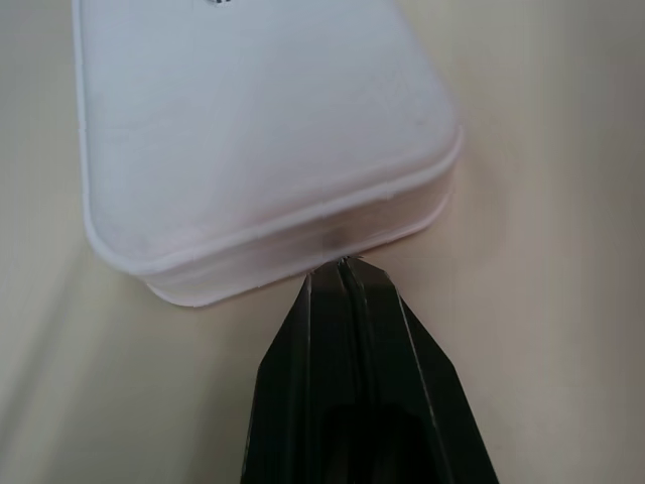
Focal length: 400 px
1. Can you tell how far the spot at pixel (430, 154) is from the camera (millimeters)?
Depth: 80 mm.
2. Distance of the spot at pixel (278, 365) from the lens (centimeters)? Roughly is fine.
About 6 cm from the camera.
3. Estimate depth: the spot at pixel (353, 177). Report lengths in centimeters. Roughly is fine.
I'd estimate 8 cm.
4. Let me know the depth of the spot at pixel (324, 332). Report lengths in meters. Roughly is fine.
I'd estimate 0.06 m.
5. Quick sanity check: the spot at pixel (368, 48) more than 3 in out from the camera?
Yes.
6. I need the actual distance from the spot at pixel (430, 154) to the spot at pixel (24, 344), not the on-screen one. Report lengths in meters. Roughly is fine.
Roughly 0.11 m in a straight line.
